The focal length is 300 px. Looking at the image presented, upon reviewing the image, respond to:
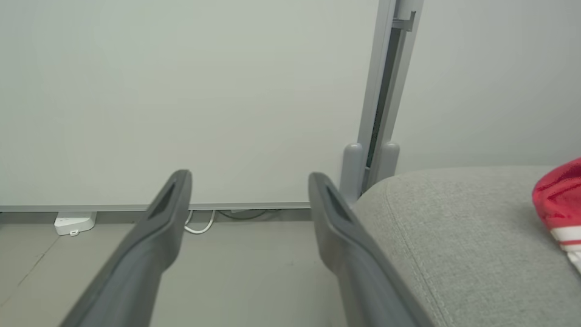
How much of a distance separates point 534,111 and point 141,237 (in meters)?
0.823

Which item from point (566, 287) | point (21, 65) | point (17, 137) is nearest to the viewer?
point (566, 287)

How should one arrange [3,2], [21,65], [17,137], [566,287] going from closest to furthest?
[566,287]
[3,2]
[21,65]
[17,137]

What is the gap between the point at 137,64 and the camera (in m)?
0.542

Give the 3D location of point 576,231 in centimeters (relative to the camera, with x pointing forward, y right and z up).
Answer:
(24.6, 22.1, -5.3)

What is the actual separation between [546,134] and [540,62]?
17.8 cm

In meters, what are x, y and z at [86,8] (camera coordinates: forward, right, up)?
(0.482, -0.362, 0.278)

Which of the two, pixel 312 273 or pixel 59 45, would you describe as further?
pixel 312 273

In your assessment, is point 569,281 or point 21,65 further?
point 21,65

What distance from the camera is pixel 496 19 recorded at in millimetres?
565

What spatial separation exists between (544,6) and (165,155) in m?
0.787

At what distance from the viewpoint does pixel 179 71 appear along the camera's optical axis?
0.556 metres

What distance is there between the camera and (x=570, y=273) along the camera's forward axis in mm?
232

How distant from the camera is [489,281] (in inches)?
9.38

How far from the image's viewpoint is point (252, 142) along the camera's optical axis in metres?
0.652

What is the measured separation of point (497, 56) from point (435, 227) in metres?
0.476

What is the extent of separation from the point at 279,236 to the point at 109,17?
0.595 metres

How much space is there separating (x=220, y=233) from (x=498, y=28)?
723 millimetres

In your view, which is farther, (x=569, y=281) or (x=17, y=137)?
(x=17, y=137)

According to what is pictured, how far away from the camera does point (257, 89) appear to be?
1.938ft

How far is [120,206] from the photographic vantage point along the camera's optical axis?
0.709 m

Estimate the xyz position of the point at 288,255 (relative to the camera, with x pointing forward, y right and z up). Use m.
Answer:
(0.704, -0.007, -0.217)

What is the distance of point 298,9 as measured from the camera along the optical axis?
525mm
